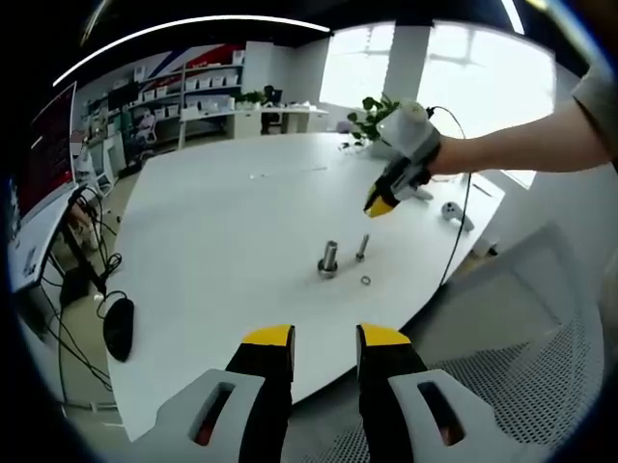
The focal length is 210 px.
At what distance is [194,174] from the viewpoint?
0.617 metres

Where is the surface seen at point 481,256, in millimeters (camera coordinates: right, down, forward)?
(1831, 238, 1827)

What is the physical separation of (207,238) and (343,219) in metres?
0.321

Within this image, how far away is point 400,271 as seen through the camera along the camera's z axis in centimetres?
38.8

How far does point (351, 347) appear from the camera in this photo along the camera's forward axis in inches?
10.16

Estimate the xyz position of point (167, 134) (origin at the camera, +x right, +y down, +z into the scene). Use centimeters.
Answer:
(-393.4, -256.8, 361.5)

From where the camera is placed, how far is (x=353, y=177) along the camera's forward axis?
72.9 centimetres

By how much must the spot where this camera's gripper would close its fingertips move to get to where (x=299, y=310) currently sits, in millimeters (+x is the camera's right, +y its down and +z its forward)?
(-32, 63, 173)

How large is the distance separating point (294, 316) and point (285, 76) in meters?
6.002

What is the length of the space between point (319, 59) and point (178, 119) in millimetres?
3734

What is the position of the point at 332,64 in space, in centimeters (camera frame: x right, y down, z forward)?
(22.2, -365.5, 322.8)

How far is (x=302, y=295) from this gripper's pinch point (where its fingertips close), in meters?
0.202

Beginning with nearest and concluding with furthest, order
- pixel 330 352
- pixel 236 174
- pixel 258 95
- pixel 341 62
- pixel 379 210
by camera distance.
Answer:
pixel 330 352
pixel 379 210
pixel 236 174
pixel 258 95
pixel 341 62

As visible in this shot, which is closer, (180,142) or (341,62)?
(180,142)

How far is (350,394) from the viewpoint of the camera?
203 mm

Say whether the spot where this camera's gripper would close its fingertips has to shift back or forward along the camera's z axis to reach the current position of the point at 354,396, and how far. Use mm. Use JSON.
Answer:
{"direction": "forward", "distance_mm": 76}

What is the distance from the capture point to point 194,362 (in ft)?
0.647

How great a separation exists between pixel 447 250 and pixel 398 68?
3.286m

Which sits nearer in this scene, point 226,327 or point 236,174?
point 226,327

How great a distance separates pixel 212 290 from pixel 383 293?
293 millimetres

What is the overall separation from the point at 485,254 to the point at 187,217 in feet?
8.782

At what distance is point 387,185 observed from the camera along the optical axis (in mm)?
338

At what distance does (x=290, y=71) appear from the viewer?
4190mm

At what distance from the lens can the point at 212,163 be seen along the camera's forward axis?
699 mm

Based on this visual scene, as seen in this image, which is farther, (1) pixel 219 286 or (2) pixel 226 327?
(1) pixel 219 286

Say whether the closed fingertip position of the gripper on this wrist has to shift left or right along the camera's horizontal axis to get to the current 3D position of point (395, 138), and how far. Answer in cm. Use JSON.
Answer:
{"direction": "right", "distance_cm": 10.1}

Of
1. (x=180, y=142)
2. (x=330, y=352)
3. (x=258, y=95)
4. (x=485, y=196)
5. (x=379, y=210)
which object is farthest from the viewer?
(x=258, y=95)
